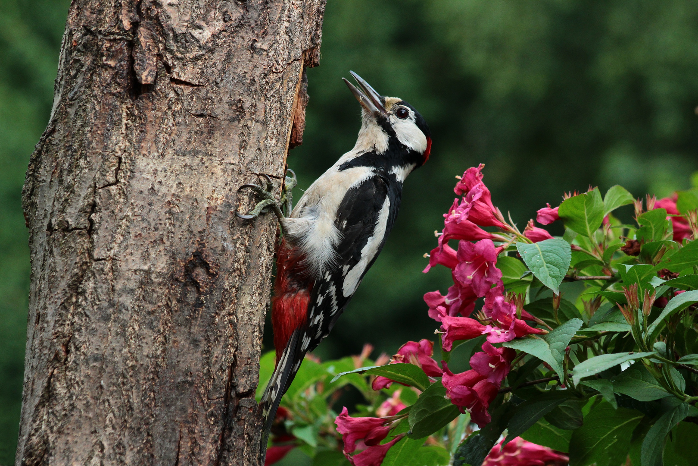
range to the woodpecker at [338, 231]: 23.7 inches
